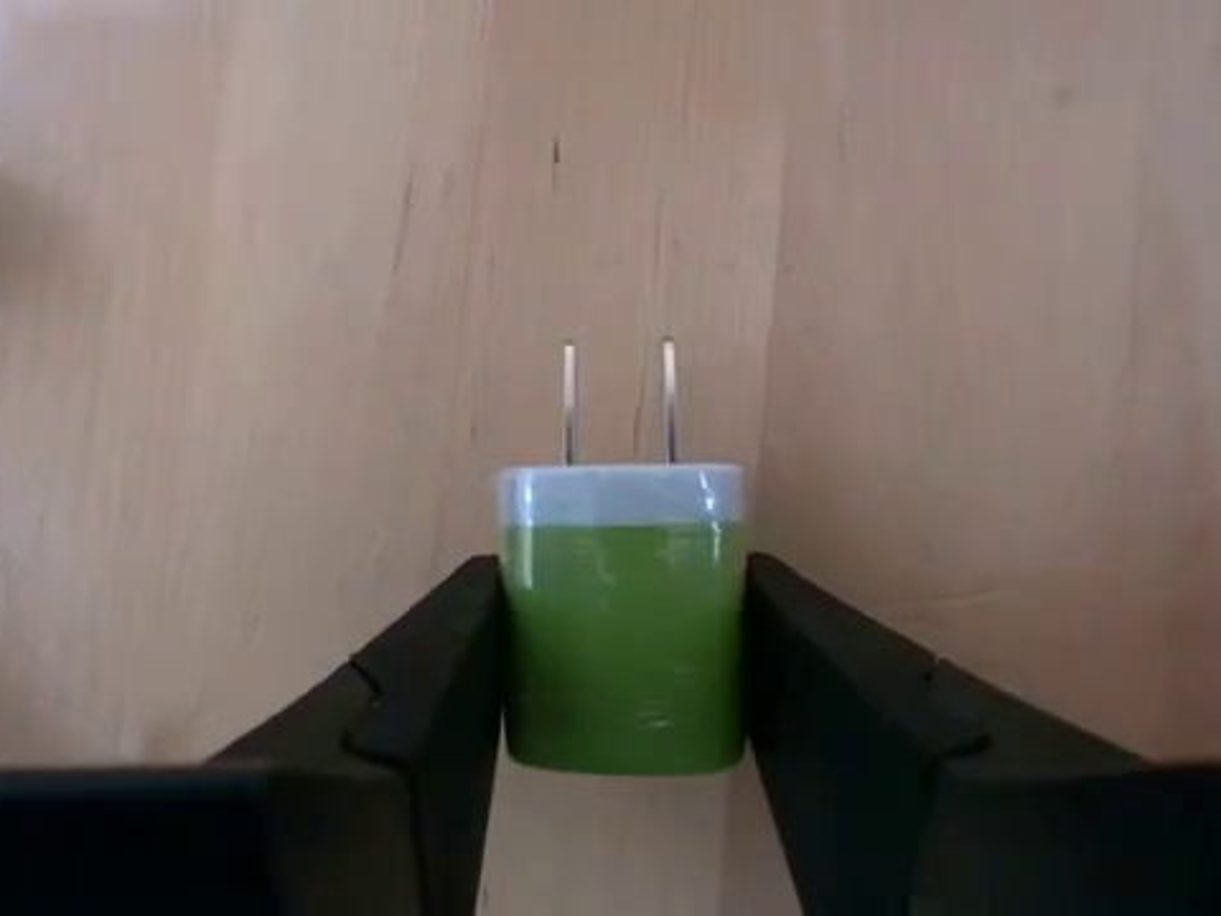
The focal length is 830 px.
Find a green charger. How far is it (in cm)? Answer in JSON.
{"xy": [624, 619], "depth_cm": 8.5}
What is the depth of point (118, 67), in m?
0.145
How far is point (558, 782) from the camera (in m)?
0.120
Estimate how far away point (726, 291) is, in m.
0.120
